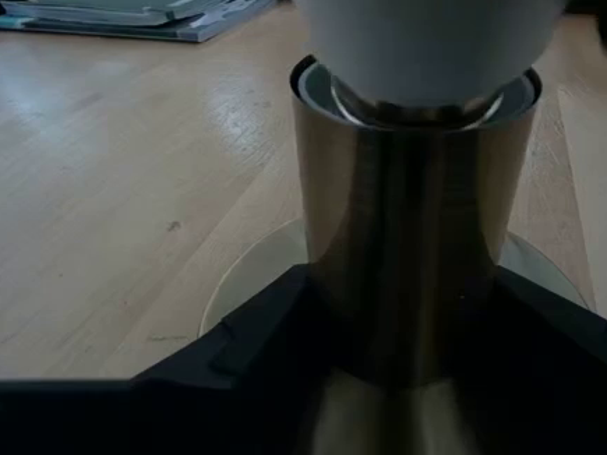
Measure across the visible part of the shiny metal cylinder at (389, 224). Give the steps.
True size: about 3.7 cm
Endpoints: (305, 220), (505, 231)
Apparent size = sqrt((505 - 305)^2 + (231 - 220)^2) = 200 px
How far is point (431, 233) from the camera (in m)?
0.074
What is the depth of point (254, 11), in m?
0.405
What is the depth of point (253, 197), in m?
0.180
